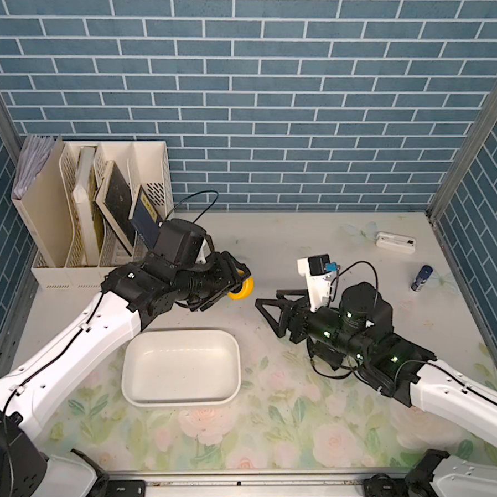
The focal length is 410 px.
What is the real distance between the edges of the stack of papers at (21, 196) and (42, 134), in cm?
20.2
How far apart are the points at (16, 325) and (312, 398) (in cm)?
74.0
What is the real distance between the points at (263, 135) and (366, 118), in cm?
26.0
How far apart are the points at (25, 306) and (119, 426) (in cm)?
42.6
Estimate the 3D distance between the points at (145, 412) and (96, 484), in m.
0.218
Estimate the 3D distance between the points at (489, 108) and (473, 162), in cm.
15.3
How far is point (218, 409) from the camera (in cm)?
86.2
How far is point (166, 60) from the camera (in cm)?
91.4
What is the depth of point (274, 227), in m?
1.206
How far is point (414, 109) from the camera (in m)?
1.012
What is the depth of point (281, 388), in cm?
89.4
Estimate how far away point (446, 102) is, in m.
1.003
